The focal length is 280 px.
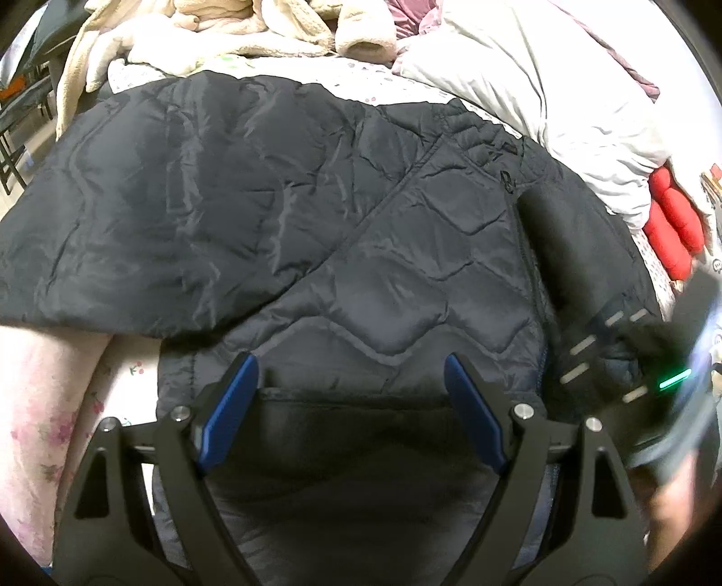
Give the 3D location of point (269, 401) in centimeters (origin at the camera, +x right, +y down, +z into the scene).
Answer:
(-3.8, 5.4, 11.9)

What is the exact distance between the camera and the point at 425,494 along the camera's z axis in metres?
0.11

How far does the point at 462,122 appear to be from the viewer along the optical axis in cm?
25.2

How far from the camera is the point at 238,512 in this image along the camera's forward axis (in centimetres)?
9.5

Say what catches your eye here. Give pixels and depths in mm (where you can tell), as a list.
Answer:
- sheet (131,374): 142 mm
- pink floral bolster (40,405)
- lifted sleeve (173,203)
- black quilted jacket (361,252)
- grey-white duvet (541,90): 349 mm

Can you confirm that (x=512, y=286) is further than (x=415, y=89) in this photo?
No

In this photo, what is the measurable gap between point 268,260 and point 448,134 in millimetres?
229

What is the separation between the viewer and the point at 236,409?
8.6 centimetres

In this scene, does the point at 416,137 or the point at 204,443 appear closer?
the point at 204,443

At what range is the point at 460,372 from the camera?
97 millimetres

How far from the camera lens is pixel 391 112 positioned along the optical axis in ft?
0.77

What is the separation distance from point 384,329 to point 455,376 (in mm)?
53

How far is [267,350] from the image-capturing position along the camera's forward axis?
0.14 meters

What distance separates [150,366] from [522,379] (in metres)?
0.25

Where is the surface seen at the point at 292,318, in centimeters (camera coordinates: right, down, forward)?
(-3.1, 1.6, 14.5)

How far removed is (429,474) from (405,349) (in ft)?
0.23

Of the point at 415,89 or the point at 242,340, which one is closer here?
the point at 242,340

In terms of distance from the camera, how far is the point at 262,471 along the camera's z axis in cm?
10.6
